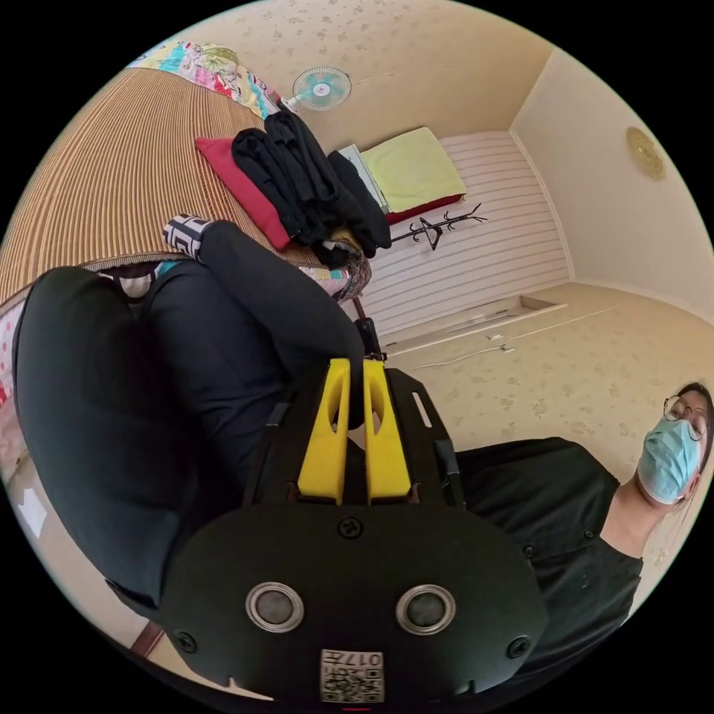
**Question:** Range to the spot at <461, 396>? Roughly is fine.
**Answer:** 108cm

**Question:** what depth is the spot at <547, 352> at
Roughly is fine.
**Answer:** 103cm

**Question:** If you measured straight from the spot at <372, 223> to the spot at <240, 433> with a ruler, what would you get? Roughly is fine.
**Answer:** 80cm

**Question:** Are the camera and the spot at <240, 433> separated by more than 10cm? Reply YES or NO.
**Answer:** YES

